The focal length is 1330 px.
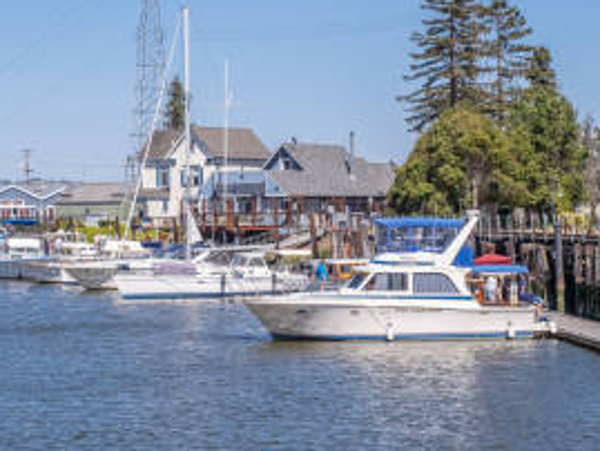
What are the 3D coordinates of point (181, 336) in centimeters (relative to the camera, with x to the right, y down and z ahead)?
(-462, 431, 5222)

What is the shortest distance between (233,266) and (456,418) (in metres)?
37.5

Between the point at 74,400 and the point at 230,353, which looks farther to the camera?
the point at 230,353

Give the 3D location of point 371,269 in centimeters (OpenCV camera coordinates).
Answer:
(248, 151, 4642)

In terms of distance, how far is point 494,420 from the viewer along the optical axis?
104ft

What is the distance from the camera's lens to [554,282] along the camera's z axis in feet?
192

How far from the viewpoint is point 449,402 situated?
34397mm

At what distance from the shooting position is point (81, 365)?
1715 inches

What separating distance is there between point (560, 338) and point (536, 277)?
12219 mm

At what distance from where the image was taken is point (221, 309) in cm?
6450

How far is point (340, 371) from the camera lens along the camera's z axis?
132 feet

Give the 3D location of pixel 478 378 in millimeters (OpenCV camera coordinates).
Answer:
(5146, 4402, 38581)

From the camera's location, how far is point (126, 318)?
6025 centimetres

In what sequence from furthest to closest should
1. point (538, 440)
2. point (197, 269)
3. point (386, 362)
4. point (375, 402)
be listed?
point (197, 269) → point (386, 362) → point (375, 402) → point (538, 440)

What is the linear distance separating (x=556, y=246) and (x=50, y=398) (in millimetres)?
26700

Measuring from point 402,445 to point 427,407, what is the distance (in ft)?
15.8

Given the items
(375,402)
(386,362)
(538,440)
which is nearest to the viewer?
(538,440)

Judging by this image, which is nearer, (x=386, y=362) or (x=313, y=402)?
(x=313, y=402)

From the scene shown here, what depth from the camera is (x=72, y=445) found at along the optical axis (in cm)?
2954

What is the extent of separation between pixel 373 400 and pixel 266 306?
1279 centimetres

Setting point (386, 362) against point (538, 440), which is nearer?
point (538, 440)

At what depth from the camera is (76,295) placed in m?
76.8

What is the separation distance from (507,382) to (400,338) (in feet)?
30.2
